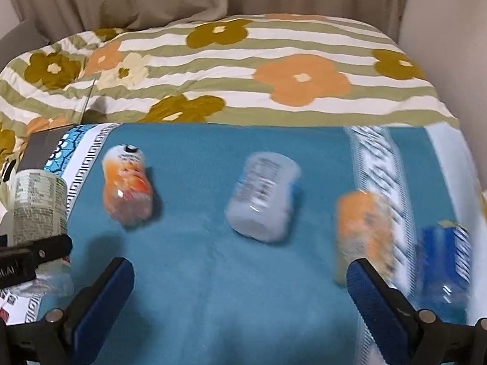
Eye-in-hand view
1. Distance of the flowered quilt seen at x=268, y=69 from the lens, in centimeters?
74.7 centimeters
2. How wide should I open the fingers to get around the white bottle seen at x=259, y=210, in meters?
0.058 meters
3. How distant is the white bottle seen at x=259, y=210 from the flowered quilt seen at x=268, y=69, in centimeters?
66.0 centimeters
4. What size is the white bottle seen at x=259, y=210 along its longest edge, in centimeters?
9.0 centimeters
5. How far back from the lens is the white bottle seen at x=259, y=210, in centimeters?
22.7 centimeters
